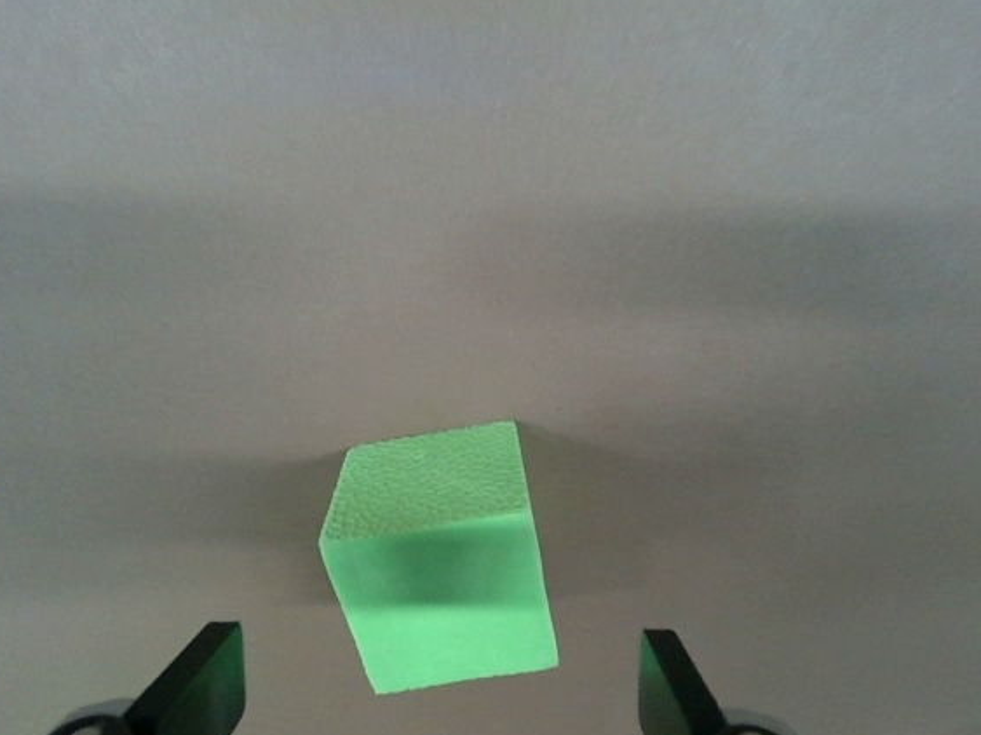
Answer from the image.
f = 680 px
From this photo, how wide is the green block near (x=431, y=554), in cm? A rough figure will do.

Best guess: 6 cm.

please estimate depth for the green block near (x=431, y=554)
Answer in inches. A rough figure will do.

It's 7 in away.

